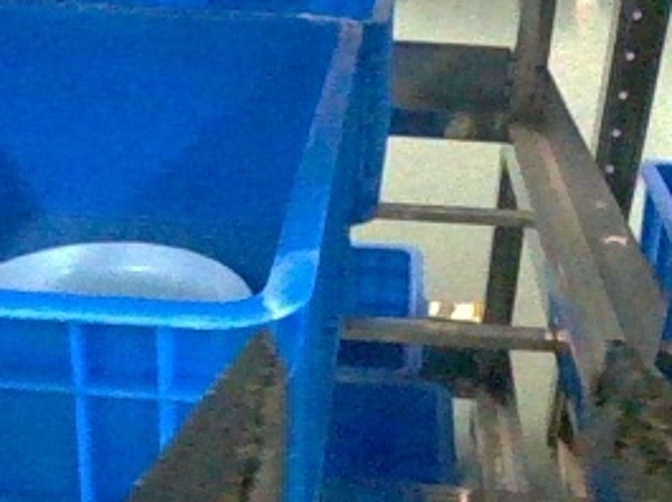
The camera is separated from the point at (531,171) by 96.0 cm.
distance from the point at (612,477) to the point at (556,204) is roughly 80.1 cm
For the point at (325,97) versus the blue tray located at (122,394), the deeper object is the point at (325,97).
Behind the point at (612,477), at a greater camera distance, sits the point at (79,338), by 21.7 cm.
The blue tray located at (122,394) and the point at (325,97) are 24.2 cm apart.
In this image, the depth of the point at (652,44) is roughly 107.4 cm.
The scene depth at the point at (556,204) is 87.2 cm.
